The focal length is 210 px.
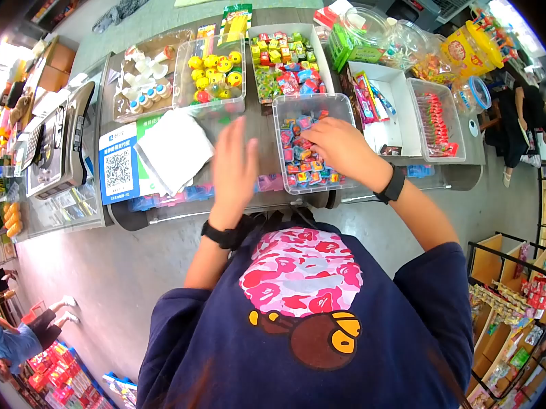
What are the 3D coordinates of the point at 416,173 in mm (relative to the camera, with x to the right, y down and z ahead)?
(458, -108, 552)

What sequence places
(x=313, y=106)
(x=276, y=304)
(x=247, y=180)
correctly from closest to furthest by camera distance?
(x=276, y=304) < (x=247, y=180) < (x=313, y=106)

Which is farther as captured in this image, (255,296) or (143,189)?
(143,189)

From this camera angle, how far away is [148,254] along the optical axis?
1.365 metres

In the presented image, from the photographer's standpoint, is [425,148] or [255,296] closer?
[255,296]

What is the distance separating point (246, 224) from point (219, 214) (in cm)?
6.8

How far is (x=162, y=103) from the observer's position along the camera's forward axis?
42.1cm

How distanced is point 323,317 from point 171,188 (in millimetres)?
404

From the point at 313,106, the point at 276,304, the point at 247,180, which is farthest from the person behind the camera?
the point at 313,106

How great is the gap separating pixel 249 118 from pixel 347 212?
1.088m

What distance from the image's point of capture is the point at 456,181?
554mm

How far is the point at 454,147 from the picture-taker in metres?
0.373

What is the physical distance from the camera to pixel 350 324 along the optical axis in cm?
17.7

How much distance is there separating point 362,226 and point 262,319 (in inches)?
51.42

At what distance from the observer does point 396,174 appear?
27.9 cm

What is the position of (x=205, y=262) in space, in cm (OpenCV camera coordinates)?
(-11.2, 9.5, 32.3)

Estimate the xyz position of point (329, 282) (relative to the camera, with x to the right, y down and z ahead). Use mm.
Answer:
(69, 94, 238)

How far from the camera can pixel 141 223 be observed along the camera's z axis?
0.641 meters

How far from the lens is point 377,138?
1.417ft

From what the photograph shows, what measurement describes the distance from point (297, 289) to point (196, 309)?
0.136 meters

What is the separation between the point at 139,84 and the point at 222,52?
0.225 metres

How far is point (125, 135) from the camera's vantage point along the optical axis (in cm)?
42.9

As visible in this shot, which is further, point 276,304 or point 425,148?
point 425,148
